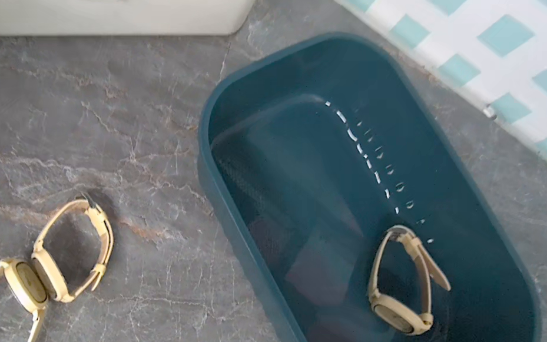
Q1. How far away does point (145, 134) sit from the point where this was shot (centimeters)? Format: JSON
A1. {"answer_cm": 30}

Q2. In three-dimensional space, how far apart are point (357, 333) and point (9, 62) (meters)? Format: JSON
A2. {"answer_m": 0.33}

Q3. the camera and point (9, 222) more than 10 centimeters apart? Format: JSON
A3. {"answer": true}

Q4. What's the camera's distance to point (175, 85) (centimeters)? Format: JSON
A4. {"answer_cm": 32}

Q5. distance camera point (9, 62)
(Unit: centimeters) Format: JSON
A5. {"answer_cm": 28}

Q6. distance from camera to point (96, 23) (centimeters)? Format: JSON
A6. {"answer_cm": 29}

